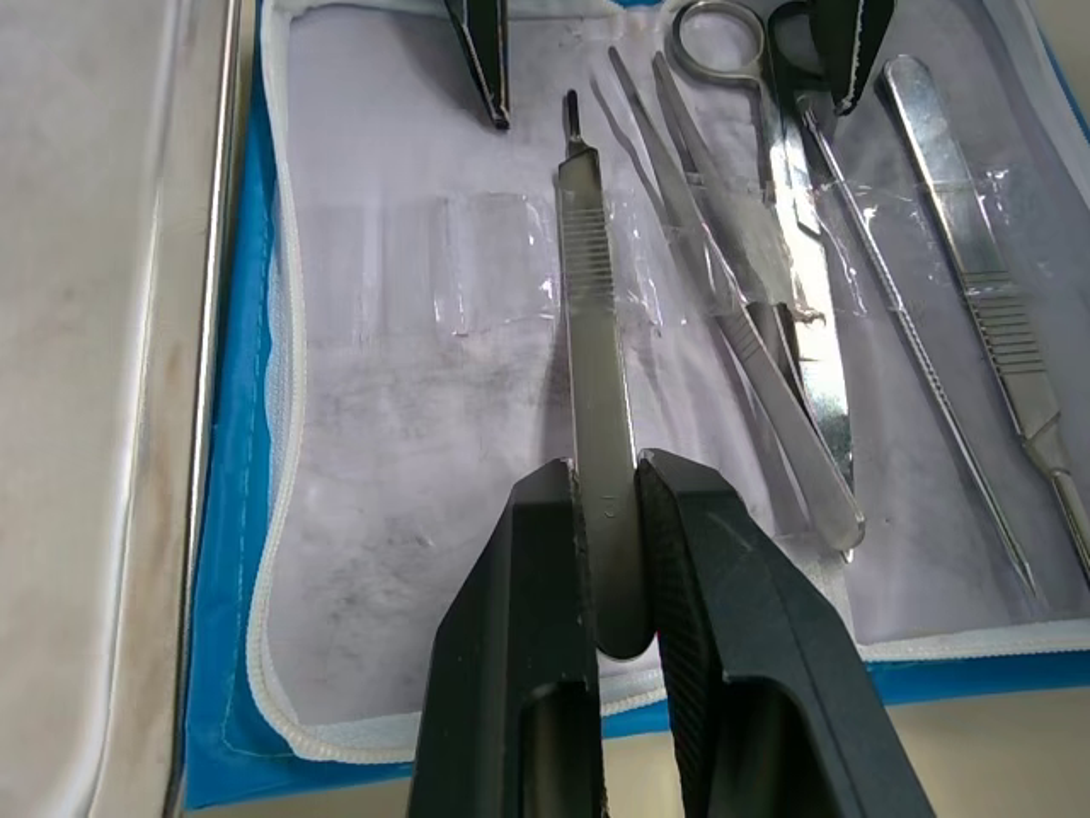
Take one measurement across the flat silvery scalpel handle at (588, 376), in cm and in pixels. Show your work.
Actual span ≈ 1.0 cm
Opposite edges: (568, 378), (624, 373)
Apparent span = √((624 - 568)² + (378 - 373)²) = 56 px
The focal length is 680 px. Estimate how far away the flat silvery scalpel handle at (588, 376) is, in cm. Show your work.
Depth = focal length · actual span / apparent span = 680 · 1.0 / 56 = 12.1 cm
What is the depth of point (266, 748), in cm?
10.4
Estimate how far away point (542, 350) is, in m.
0.138
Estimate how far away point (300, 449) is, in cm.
12.9
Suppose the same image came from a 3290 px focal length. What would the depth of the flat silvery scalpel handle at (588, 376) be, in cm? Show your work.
Depth = focal length · actual span / apparent span = 3290 · 1.0 / 56 = 58.8 cm
